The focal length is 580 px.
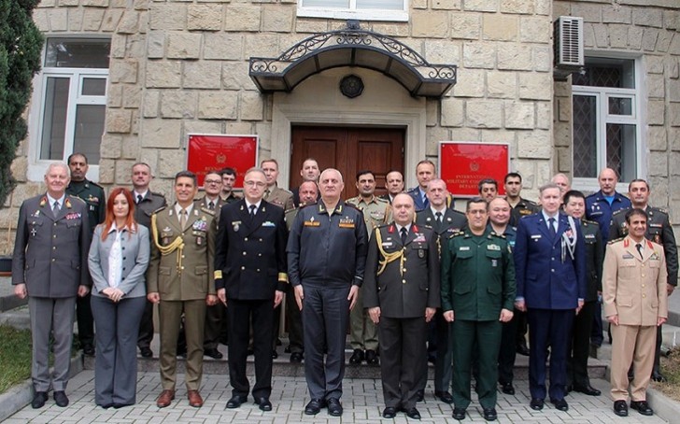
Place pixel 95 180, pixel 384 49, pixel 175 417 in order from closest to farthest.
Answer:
pixel 175 417, pixel 384 49, pixel 95 180

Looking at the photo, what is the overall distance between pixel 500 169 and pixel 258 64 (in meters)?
3.37

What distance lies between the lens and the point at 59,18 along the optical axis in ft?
30.3

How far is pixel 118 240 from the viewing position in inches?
200

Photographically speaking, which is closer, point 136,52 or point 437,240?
point 437,240

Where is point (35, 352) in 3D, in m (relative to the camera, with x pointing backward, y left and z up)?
(-5.05, 2.66, -1.23)

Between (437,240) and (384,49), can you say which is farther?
(384,49)

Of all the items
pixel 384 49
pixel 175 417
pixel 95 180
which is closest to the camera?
pixel 175 417

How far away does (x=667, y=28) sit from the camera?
973cm

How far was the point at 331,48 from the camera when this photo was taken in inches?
265

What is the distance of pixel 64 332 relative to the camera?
16.9ft

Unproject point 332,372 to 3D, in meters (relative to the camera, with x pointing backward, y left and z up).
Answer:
(-4.94, 0.06, -1.37)

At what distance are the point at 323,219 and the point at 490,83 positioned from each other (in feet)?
12.6

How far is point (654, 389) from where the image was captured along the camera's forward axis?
525cm

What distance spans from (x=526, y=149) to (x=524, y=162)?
0.16 m

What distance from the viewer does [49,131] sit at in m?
9.38

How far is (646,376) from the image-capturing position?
509 cm

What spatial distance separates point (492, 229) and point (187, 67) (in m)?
4.64

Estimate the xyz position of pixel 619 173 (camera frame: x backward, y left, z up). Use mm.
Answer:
(-9859, -4765, 660)

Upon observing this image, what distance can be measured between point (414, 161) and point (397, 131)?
22.5 inches

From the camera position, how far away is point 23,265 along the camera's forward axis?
513cm

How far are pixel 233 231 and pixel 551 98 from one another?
16.1ft

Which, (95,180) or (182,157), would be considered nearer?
(182,157)
